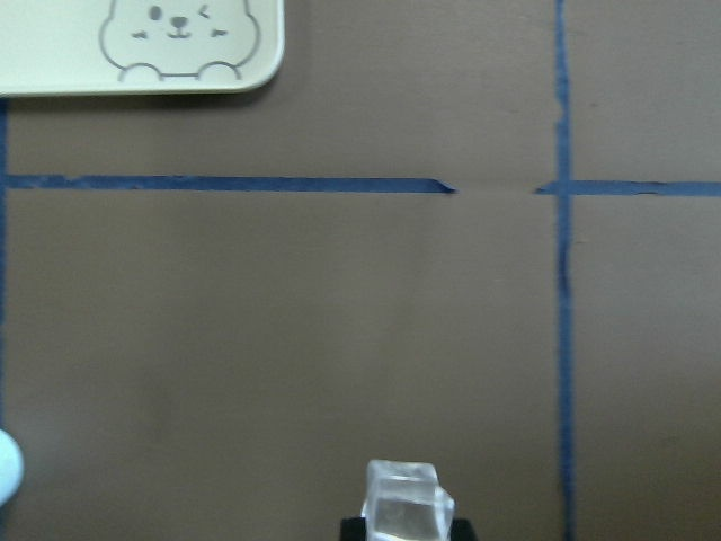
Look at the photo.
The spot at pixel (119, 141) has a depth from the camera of 363mm.
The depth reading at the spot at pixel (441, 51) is 357mm.
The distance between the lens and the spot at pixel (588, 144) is 352mm.
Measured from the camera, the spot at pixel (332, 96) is 359mm away.
